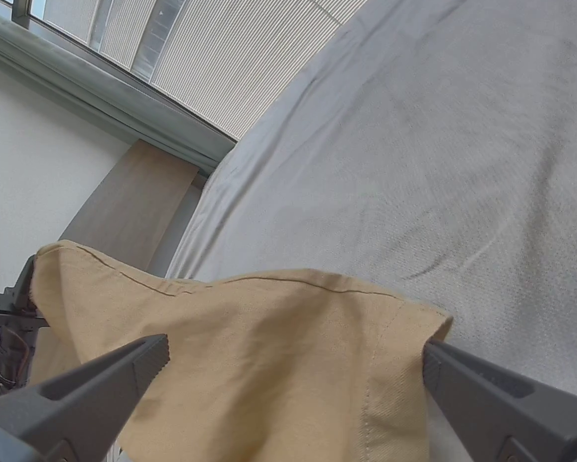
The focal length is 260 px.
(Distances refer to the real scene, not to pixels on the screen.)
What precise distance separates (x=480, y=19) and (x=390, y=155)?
0.638 feet

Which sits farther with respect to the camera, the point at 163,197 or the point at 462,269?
the point at 163,197

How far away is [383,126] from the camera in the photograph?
0.852ft

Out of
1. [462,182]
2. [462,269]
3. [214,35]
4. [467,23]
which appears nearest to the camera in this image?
[462,269]

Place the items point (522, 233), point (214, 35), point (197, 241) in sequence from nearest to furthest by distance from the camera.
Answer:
point (522, 233), point (197, 241), point (214, 35)

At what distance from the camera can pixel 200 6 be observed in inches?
32.80

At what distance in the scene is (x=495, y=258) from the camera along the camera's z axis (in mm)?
115

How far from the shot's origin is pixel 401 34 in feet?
1.053

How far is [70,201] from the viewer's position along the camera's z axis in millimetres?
969

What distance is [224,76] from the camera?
42.55 inches

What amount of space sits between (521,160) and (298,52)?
1.122m

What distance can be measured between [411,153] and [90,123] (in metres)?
1.682

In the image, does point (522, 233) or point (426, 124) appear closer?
point (522, 233)

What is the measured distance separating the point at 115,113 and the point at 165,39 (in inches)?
18.22

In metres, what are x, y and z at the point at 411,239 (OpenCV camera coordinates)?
(0.086, 0.007, 0.171)

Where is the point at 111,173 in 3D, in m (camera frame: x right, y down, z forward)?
(-0.875, -0.268, 1.096)

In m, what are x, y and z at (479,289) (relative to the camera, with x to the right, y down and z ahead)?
(0.101, 0.033, 0.117)

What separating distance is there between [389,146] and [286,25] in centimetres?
100.9

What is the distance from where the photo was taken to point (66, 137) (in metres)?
1.058

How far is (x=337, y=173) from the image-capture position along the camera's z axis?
0.299 meters

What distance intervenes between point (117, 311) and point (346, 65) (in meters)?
0.557

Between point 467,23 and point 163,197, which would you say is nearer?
point 467,23

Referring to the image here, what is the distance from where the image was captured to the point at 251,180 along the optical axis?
1.999ft
